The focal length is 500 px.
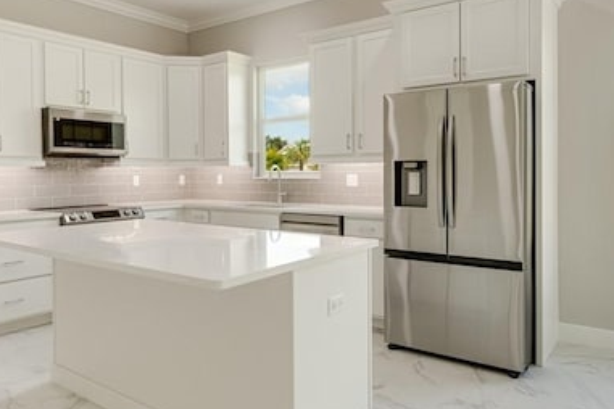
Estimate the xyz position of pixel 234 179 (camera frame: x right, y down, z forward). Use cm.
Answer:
(-80, -28, 554)

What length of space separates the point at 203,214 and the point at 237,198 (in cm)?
63

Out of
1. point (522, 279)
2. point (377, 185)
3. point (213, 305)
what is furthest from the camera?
point (377, 185)

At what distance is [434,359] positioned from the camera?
11.1 ft

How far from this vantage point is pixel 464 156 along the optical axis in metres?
3.17

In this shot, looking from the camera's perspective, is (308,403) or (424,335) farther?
(424,335)

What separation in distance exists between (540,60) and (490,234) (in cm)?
110

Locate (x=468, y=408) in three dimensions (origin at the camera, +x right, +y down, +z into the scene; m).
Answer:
(0.84, 1.06, 2.70)

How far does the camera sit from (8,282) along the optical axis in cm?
385

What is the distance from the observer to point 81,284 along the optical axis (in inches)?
109

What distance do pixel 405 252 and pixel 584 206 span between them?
4.22 feet

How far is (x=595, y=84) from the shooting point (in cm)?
342

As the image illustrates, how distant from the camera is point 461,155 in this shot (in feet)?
10.4

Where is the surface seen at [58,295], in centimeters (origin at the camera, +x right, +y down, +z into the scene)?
(-143, 52, 292)

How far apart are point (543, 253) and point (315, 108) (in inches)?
86.9

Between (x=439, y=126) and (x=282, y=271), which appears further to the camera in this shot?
(x=439, y=126)

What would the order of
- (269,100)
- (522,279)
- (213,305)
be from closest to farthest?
(213,305), (522,279), (269,100)

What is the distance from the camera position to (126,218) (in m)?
4.47

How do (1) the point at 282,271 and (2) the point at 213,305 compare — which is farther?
(2) the point at 213,305

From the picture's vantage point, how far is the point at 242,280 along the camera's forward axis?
156 centimetres

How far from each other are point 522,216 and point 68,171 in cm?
399

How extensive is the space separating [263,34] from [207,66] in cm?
69

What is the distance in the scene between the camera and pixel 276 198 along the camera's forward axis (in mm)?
5199
